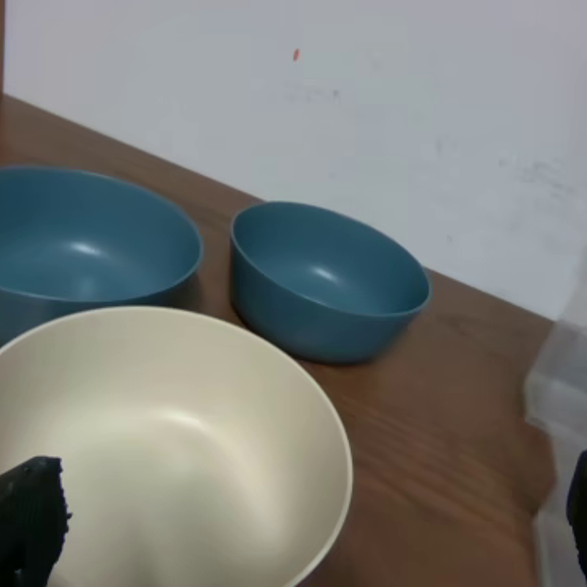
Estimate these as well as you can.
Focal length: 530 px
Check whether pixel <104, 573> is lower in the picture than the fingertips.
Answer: yes
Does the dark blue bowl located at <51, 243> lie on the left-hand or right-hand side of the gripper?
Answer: left
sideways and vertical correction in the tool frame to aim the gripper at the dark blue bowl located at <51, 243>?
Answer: 0.195 m left; 0.070 m down
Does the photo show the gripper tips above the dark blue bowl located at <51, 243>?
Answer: no
